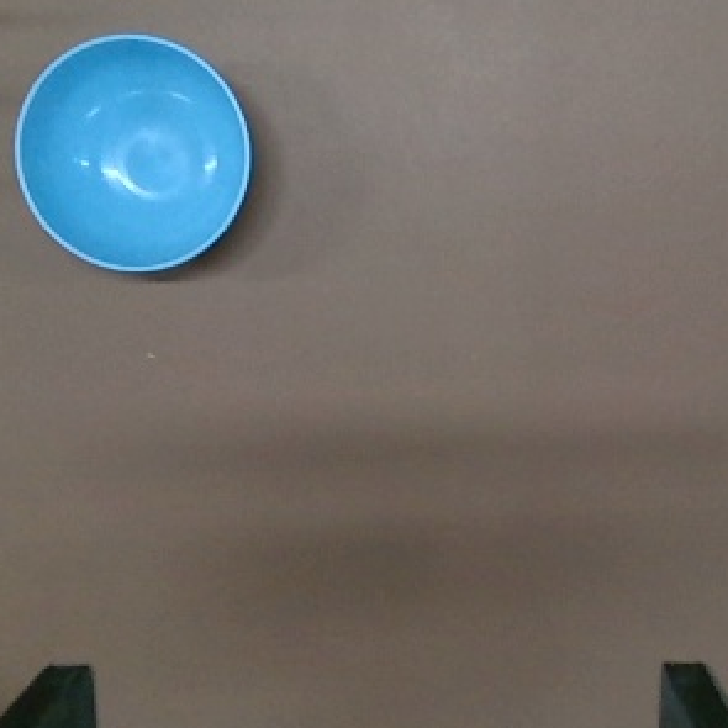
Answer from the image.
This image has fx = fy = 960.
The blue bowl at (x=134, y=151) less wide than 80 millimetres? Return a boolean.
false
